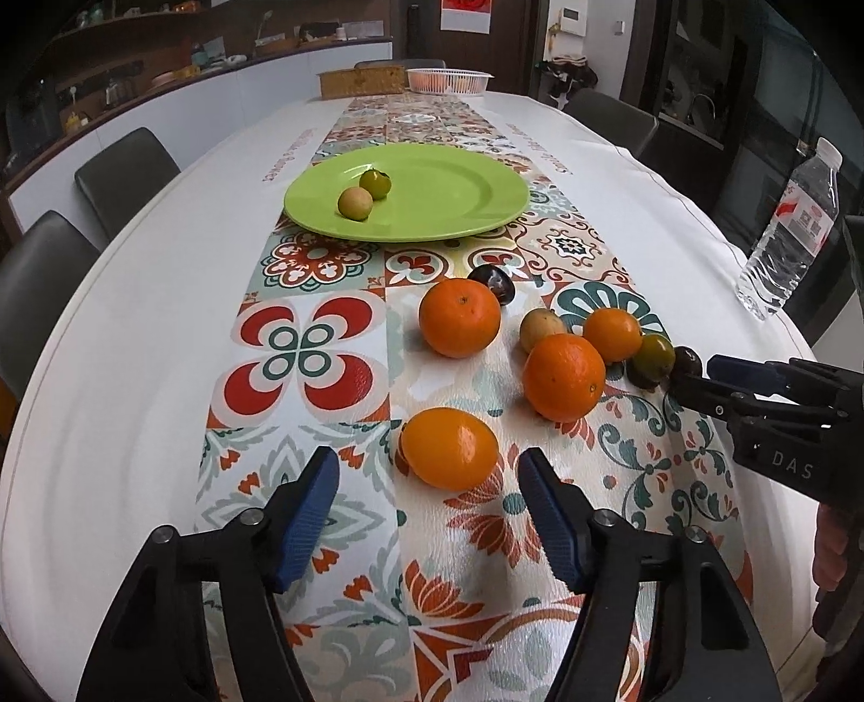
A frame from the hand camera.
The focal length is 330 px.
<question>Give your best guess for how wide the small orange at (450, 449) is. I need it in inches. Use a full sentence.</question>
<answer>The true width of the small orange at (450, 449) is 1.5 inches.</answer>
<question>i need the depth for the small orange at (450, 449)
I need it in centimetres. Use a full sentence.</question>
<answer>In this image, the depth of the small orange at (450, 449) is roughly 11.9 centimetres.</answer>
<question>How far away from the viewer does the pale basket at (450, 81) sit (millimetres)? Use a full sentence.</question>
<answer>The pale basket at (450, 81) is at a depth of 710 millimetres.</answer>
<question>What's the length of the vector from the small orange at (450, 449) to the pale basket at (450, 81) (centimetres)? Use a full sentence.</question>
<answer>In the real scene, the small orange at (450, 449) and the pale basket at (450, 81) are separated by 105.4 centimetres, point to point.</answer>
